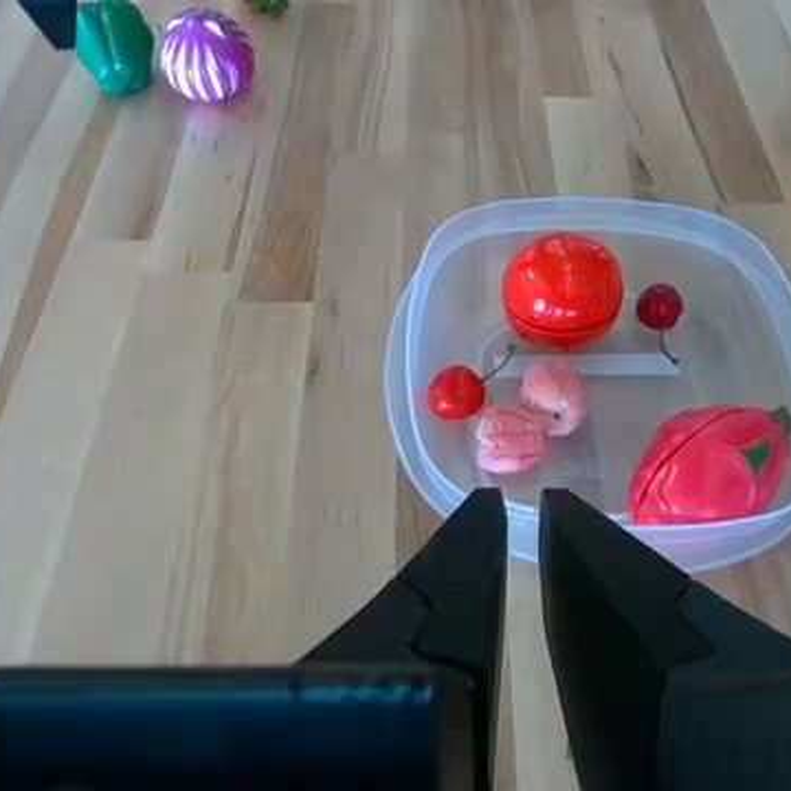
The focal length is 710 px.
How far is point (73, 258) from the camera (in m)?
0.378
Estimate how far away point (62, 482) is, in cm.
30.6
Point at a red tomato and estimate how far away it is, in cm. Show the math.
Position in the image: (561, 288)
Edge pixels: (502, 291), (622, 291)
Size in pixels = 622 - 502 = 120 px
Actual size ≈ 5.3 cm
Depth = focal length × actual size / size in pixels = 710 × 5.3 / 120 = 31.4 cm
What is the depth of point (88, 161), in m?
0.422
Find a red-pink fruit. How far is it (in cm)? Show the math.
Position in the image: (708, 460)
Edge pixels: (638, 464), (785, 464)
Size in pixels = 785 - 638 = 147 px
Actual size ≈ 5.5 cm
Depth = focal length × actual size / size in pixels = 710 × 5.5 / 147 = 26.6 cm
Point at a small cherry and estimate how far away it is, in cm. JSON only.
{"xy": [660, 306], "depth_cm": 33.8}
